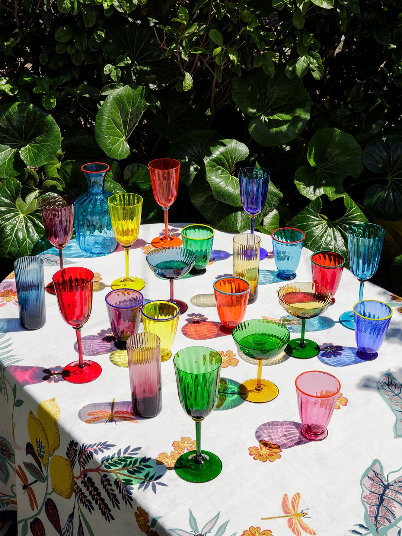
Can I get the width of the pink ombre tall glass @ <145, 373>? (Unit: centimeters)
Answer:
5.3 cm wide.
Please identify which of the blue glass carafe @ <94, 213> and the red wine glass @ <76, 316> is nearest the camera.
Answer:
I'd say the red wine glass.
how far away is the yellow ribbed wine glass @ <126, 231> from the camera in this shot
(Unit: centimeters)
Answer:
That's 186.4 cm.
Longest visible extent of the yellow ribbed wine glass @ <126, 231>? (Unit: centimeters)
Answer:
It's 20.6 cm long.
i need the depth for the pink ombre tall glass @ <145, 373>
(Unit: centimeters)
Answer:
Somewhere near 146.1 cm.
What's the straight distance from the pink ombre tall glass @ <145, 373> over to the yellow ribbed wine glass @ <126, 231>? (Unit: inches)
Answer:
My estimate is 19.0 in.
